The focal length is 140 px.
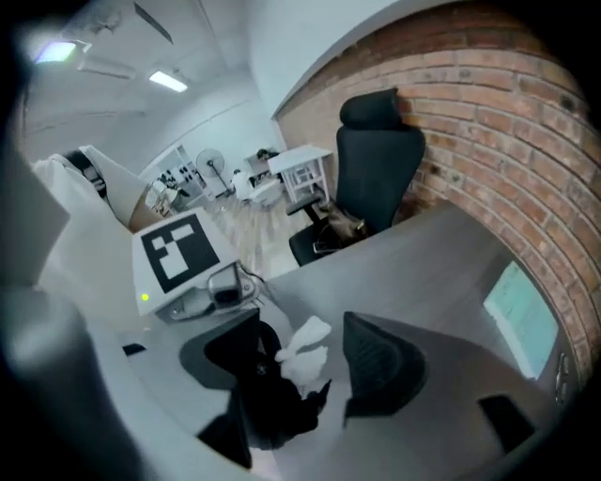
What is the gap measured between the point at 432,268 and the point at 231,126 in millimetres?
4336

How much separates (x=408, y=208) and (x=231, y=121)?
13.548 feet

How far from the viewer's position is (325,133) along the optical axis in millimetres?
1123

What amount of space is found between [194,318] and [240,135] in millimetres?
4174

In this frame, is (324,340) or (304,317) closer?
(324,340)

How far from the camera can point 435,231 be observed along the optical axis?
0.335 meters

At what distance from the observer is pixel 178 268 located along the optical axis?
0.085 metres

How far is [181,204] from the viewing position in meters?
2.546

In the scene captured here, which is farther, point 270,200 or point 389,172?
point 270,200

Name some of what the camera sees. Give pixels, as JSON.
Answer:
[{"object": "white cloth", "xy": [304, 363]}]

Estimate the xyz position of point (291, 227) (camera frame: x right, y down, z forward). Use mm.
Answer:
(-141, -173, 1757)

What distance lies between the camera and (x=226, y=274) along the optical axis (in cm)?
10.4

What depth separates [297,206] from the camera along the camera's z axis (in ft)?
2.869

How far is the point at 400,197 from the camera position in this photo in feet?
1.660

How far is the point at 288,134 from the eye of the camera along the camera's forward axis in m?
2.351

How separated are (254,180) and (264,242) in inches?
62.42

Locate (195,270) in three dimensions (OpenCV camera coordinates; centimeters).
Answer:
(-8.2, 2.2, 9.2)

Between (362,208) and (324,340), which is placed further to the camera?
(362,208)
